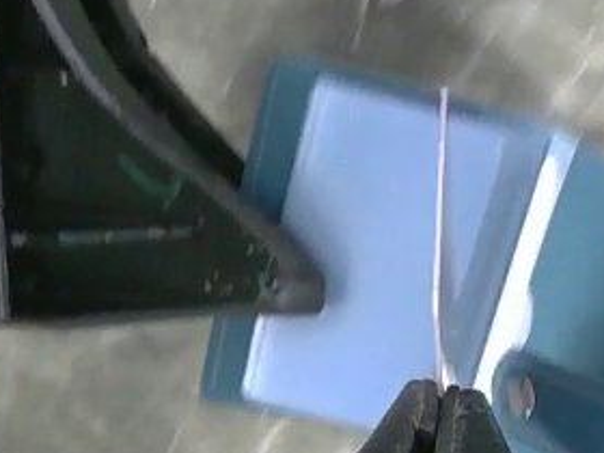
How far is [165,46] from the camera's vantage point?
357 mm

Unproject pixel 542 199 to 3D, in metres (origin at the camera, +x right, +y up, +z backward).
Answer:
(0.064, 0.007, -0.242)

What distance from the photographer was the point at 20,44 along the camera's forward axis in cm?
23.0

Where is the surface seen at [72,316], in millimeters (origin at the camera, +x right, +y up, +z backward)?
(-56, -23, -251)

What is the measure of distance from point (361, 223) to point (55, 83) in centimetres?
8.5

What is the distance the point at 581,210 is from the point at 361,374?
0.081 m

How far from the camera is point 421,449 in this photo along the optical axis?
11.2cm

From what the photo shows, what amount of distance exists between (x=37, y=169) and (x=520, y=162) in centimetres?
12.1

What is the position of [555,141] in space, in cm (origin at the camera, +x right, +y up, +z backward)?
(6.8, 2.3, -24.4)

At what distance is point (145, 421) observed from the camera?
1.256 ft

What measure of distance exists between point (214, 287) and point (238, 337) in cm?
2.7

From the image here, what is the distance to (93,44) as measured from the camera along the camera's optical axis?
0.234m

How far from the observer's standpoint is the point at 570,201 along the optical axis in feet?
0.777

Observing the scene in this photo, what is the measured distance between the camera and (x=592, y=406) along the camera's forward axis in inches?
8.76

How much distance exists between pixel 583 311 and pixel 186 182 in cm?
10.6

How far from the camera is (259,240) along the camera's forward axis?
0.253 metres

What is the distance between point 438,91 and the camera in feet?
0.914
